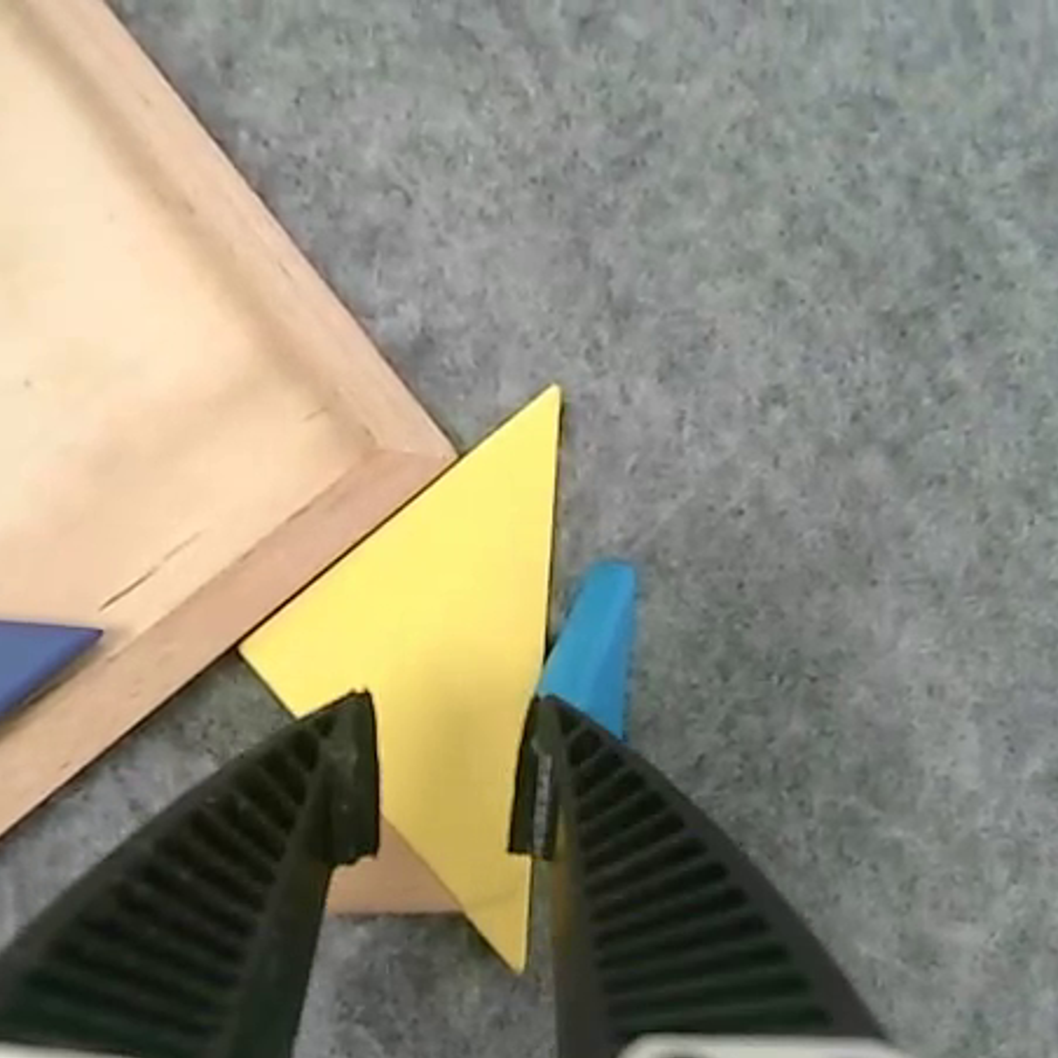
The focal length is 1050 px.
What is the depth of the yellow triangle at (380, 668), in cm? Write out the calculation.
Actual size: about 4.7 cm
Opposite edges: (246, 660), (536, 678)
Size in pixels = sqrt((536 - 246)^2 + (678 - 660)^2) = 291 px
Distance = focal length * actual size / size in pixels = 1050 * 4.7 / 291 = 17.0 cm
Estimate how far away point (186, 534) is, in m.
0.165
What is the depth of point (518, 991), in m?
0.174
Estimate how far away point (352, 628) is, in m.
0.167
